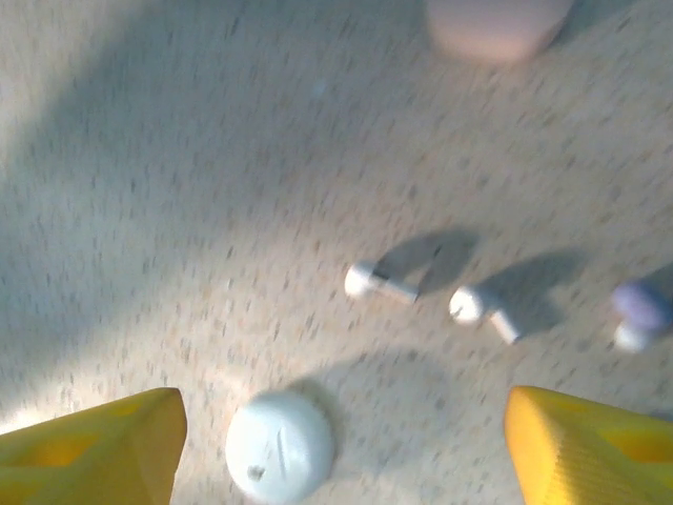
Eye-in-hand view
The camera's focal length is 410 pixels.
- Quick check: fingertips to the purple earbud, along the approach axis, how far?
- 6 cm.
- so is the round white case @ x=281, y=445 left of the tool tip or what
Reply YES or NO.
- YES.
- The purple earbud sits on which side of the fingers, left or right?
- Right.
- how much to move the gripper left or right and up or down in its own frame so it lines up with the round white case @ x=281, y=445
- Left by 3 cm, down by 8 cm.
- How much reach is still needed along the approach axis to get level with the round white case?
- 5 cm.
